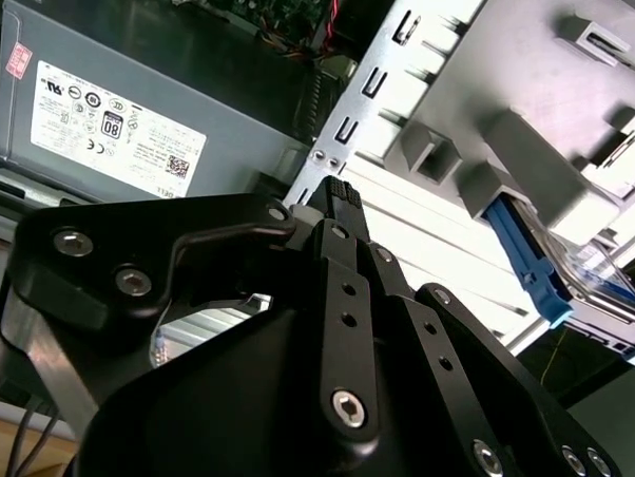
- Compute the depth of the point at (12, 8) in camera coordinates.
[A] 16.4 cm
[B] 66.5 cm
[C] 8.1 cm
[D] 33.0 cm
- [A] 16.4 cm
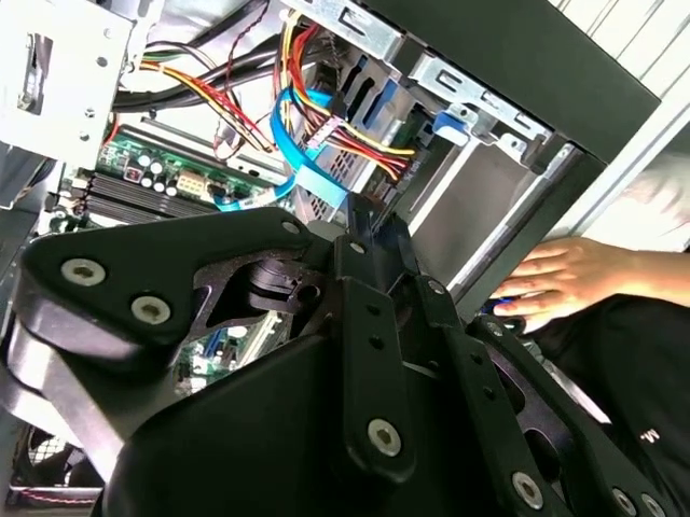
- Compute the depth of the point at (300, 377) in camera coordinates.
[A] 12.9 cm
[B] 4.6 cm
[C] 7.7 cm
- [C] 7.7 cm
